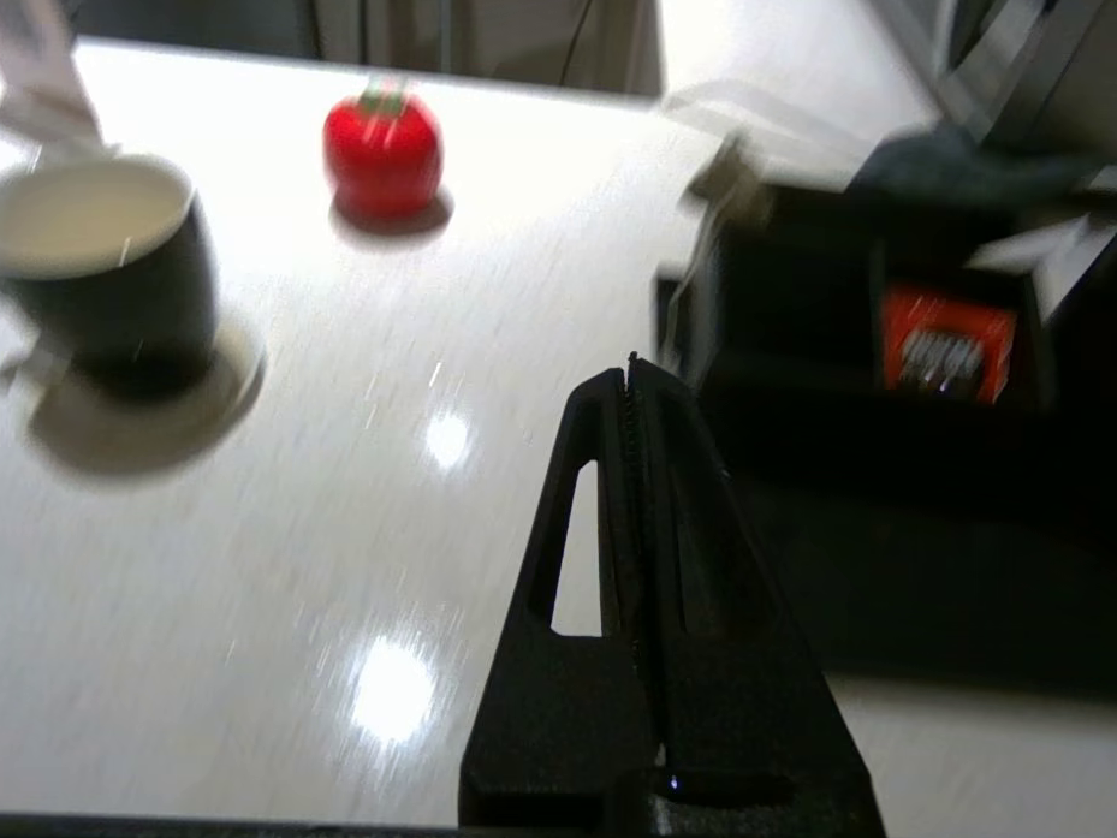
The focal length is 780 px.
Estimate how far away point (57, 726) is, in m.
0.277
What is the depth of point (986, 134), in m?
0.559
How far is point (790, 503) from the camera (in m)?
0.363
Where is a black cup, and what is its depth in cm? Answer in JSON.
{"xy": [77, 239], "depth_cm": 35.4}
